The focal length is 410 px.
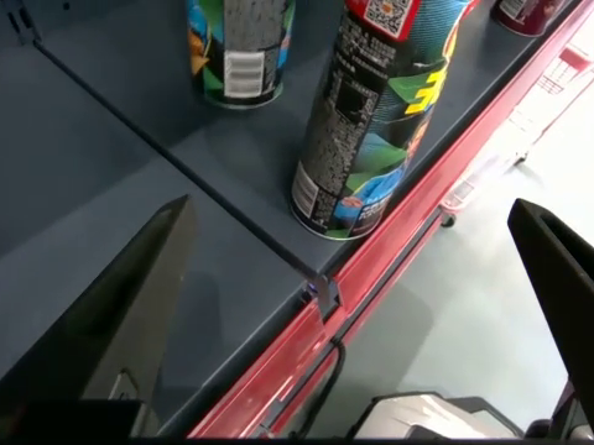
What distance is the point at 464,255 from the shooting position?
142.4cm

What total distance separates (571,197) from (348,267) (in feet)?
5.809

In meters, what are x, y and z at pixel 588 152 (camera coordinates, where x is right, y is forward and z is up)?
(1.303, 1.741, 0.313)

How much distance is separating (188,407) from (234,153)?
16.9cm

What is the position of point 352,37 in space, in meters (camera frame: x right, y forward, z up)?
(0.022, 0.164, 0.074)

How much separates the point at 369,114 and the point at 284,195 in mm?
114

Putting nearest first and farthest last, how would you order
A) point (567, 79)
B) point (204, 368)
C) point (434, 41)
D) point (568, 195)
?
point (434, 41), point (204, 368), point (567, 79), point (568, 195)

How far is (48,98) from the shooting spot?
0.308 m

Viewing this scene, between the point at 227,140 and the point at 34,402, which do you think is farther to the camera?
the point at 227,140

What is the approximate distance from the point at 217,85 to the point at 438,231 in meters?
1.298

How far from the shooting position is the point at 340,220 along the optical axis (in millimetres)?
248

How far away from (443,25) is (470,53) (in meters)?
0.305

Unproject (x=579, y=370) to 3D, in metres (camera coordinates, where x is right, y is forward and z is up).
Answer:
(0.066, 0.090, -0.035)

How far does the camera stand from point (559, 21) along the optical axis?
46.8cm

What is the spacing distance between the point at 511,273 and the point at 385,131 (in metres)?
1.444

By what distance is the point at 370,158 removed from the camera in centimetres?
20.2

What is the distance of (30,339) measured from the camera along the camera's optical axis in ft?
0.717

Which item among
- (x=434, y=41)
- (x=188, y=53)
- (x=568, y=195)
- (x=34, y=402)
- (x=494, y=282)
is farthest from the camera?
(x=568, y=195)

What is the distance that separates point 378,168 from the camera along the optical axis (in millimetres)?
209

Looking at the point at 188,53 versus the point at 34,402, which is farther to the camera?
the point at 188,53

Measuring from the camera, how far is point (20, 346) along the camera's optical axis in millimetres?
216

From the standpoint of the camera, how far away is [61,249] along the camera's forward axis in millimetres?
248
